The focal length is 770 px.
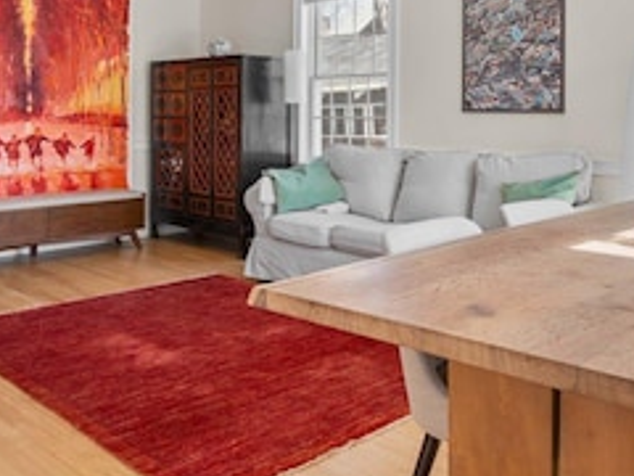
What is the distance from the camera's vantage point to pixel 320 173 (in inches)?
204

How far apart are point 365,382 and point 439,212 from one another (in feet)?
5.32

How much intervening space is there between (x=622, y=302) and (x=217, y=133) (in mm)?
4811

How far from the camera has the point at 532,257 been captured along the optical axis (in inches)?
73.8

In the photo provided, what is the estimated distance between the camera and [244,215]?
5786 millimetres

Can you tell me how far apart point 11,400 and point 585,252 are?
7.51 feet

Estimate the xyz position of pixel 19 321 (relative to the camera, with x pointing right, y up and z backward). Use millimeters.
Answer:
(-1486, -392, -4293)

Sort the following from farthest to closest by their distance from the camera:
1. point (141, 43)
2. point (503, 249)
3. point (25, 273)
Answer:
point (141, 43) > point (25, 273) > point (503, 249)

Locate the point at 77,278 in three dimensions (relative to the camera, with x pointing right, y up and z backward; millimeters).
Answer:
(-1500, -227, -5312)

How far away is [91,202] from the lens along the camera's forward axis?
5.96 metres

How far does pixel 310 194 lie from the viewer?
505 centimetres

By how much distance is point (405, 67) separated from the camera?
5.19m

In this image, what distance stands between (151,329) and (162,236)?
2.80 meters

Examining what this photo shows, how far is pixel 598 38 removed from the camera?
4060mm

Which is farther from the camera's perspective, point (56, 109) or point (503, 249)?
point (56, 109)

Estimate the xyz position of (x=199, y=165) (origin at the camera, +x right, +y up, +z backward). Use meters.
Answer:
(-0.88, 0.59, -6.18)

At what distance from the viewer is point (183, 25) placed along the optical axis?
682 centimetres

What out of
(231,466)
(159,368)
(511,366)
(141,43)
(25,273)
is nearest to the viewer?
(511,366)

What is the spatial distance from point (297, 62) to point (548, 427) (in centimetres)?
468

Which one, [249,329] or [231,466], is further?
[249,329]

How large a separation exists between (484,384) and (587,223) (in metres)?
1.07

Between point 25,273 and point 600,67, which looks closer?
point 600,67

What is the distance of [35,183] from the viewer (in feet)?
20.2
